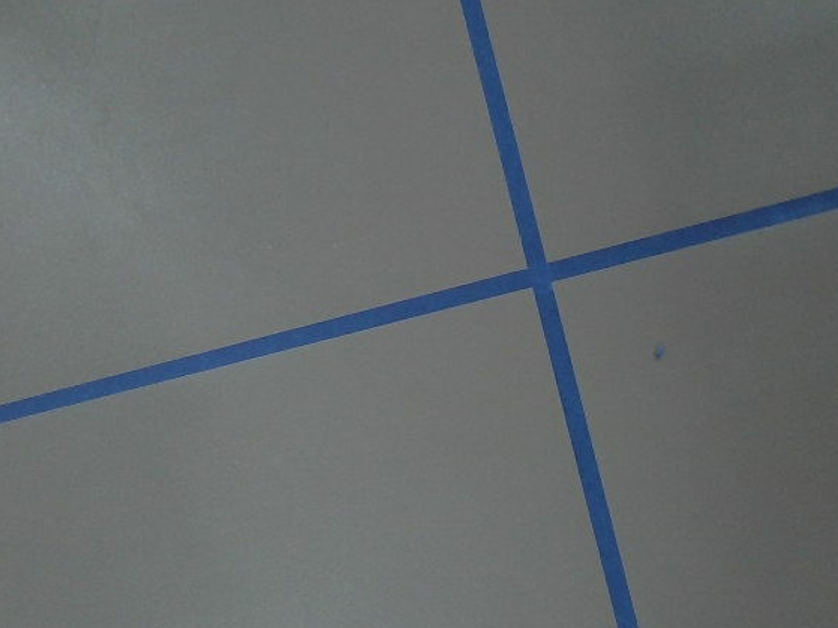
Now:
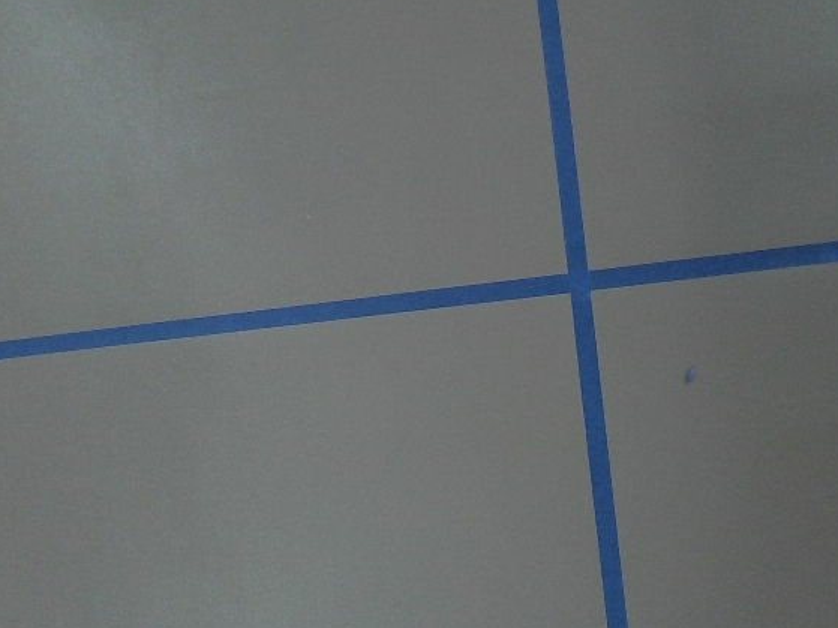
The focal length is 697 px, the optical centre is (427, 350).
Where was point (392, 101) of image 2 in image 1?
[334, 123]
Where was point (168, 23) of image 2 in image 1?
[108, 77]
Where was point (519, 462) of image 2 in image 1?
[505, 458]
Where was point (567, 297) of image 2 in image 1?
[529, 292]
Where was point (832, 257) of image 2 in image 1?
[782, 217]
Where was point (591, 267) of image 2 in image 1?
[549, 259]
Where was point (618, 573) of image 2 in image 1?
[616, 554]
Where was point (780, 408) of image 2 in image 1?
[751, 372]
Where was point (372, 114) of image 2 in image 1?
[317, 139]
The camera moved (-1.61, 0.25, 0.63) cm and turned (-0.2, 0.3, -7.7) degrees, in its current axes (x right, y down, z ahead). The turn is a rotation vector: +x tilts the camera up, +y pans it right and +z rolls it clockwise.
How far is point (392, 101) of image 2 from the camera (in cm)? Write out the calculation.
Same point in image 1: (334, 123)
Lens distortion: small
With the camera's turn undone = (334, 123) rotated by (0.2, -0.3, 7.7) degrees = (362, 109)
Shift in x = 362 - 392 = -30 px
Pixels from centre = 362 - 427 = -65 px
Depth = (focal length * move right - pixels from centre * move ahead) / shift = (697 * (-1.61) - (-65) * 0.63) / (-30) = (-1122.17 - (-40.95)) / (-30) = -1081.22 / (-30) = 36.0 cm
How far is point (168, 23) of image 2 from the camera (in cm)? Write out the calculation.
Same point in image 1: (108, 77)
Lens distortion: small
With the camera's turn undone = (108, 77) rotated by (0.2, -0.3, 7.7) degrees = (143, 33)
Shift in x = 143 - 168 = -25 px
Pixels from centre = 143 - 427 = -284 px
Depth = (focal length * move right - pixels from centre * move ahead) / shift = (697 * (-1.61) - (-284) * 0.63) / (-25) = (-1122.17 - (-178.92)) / (-25) = -943.25 / (-25) = 37.7 cm
